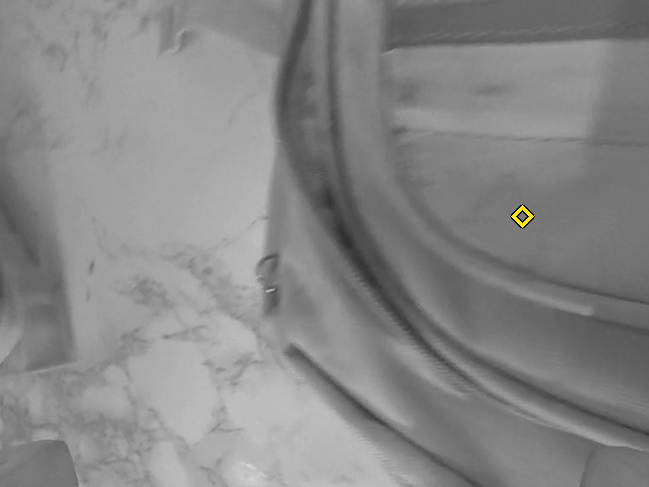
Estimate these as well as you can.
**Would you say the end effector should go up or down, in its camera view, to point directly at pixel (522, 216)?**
Up.

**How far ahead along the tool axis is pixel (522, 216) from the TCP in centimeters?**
Roughly 3.8 centimeters.

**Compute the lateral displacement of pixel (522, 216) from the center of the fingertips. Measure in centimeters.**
For pixel (522, 216): 4.2 centimeters to the right.

